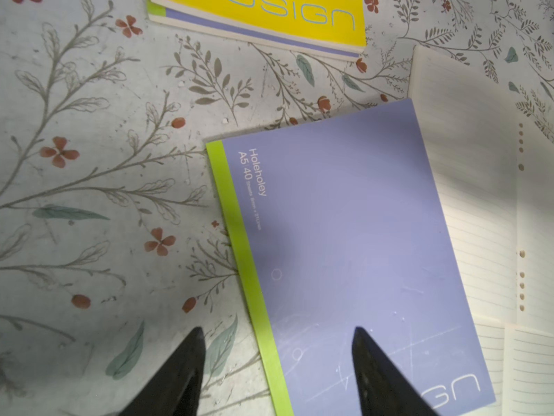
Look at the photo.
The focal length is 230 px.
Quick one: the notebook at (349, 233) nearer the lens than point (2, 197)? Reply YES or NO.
NO
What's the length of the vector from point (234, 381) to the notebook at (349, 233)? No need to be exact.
112 millimetres
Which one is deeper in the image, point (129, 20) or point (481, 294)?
point (481, 294)
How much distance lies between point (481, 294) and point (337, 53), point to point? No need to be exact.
224 millimetres
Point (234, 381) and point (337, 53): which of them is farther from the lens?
point (337, 53)
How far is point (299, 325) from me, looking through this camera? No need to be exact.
151 millimetres
